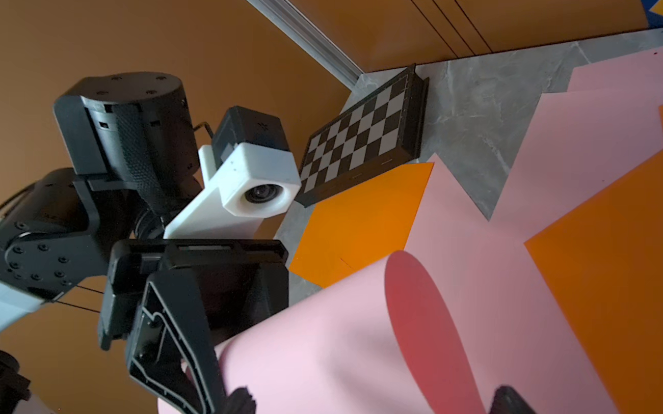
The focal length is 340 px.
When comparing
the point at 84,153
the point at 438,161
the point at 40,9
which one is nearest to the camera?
the point at 84,153

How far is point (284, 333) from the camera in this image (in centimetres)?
14.6

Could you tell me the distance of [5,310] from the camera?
291mm

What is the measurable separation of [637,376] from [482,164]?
250 mm

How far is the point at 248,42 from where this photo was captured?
0.769 meters

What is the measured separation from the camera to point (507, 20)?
42.5 cm

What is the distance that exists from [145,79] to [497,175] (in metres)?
0.346

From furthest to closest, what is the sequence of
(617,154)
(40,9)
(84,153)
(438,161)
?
(40,9), (438,161), (617,154), (84,153)

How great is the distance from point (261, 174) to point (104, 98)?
132 millimetres

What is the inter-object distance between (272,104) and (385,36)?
303 mm

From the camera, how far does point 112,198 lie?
0.914ft

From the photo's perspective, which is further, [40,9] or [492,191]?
[40,9]

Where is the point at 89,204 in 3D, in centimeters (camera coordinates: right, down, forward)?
(-16.7, -0.1, 26.3)

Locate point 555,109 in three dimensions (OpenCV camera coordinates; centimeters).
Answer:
(24.7, -10.0, 34.9)

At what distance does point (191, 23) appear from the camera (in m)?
0.722

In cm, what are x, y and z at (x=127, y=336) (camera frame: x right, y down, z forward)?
(-11.7, 7.1, 21.6)

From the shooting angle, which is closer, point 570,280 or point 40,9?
point 570,280

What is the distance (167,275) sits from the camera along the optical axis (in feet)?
0.626

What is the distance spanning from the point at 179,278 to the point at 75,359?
2.529ft

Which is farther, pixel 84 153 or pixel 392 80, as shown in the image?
pixel 392 80

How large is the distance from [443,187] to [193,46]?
583mm

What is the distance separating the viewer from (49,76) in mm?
660

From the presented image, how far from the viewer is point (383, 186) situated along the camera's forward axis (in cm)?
55.0
